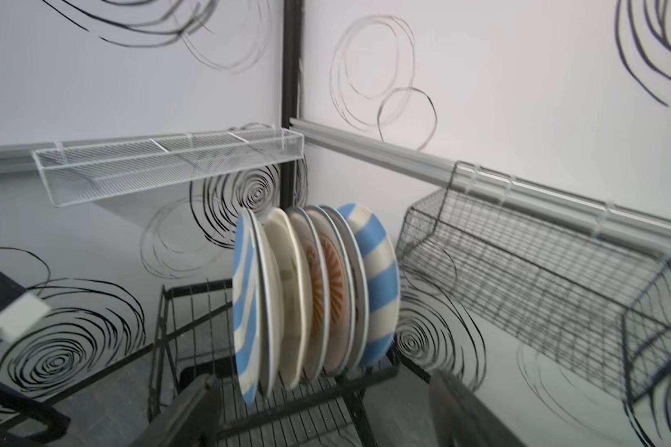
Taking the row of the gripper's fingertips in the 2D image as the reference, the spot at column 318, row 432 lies below it.
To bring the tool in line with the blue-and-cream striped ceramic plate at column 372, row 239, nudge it right.
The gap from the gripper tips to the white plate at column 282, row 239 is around 0.209 m.
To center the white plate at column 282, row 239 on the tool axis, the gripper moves 0.042 m to the left and 0.054 m down.
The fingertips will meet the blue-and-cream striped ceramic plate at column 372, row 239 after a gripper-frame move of 0.059 m to the right, 0.067 m down and 0.219 m forward.
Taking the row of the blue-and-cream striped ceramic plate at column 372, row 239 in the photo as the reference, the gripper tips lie below it.
